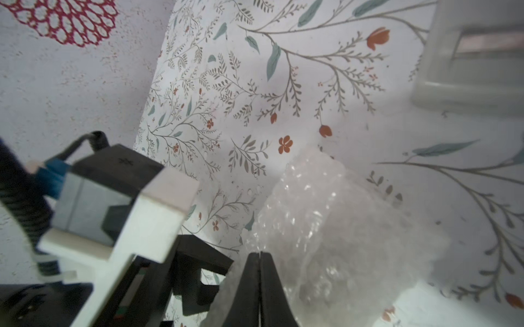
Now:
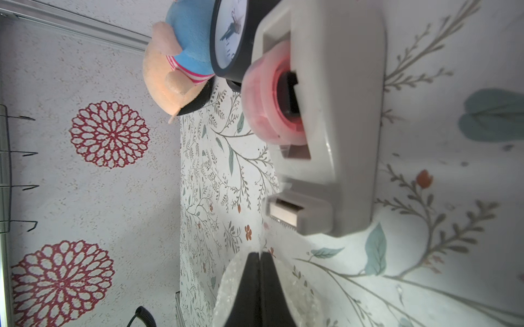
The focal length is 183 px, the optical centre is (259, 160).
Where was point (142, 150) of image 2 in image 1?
[100, 36]
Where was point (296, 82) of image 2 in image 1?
out of view
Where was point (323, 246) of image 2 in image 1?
[439, 142]
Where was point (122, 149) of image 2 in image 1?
[68, 17]
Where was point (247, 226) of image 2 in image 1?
[286, 137]
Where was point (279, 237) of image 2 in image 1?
[352, 141]
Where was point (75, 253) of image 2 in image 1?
out of view
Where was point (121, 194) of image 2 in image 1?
[48, 81]
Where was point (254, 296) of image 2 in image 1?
on the gripper
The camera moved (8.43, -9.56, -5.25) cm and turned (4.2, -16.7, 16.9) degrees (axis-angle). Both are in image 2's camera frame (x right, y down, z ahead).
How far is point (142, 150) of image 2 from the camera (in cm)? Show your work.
In image 1: (100, 36)
Lens distortion: small, but non-square pixels can throw off triangulation
Depth ~ 54.4 cm
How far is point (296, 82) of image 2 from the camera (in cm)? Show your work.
In image 1: out of view, so can't triangulate
Depth ~ 8.5 cm
